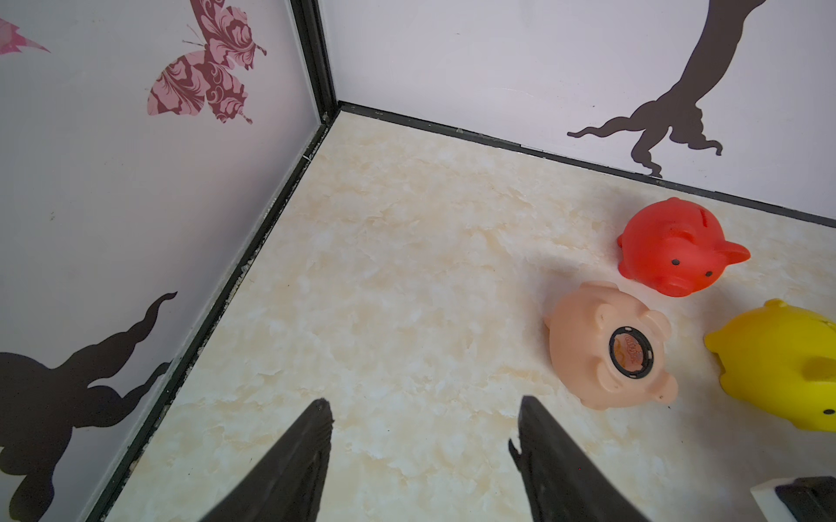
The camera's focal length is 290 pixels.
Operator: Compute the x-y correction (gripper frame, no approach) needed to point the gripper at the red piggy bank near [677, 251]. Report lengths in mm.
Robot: The sideways and vertical offset from the gripper's axis to the red piggy bank near [677, 251] is 303 mm to the right and 69 mm down.
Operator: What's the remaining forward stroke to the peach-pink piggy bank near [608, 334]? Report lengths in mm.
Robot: The peach-pink piggy bank near [608, 334]: 152 mm.
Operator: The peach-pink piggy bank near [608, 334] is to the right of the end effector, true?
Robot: Yes.
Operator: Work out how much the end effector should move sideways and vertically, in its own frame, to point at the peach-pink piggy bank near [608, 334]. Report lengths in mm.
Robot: You'd move 178 mm to the right and 105 mm down.
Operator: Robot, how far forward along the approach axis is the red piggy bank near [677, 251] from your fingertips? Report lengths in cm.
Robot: Close to 24.4 cm.
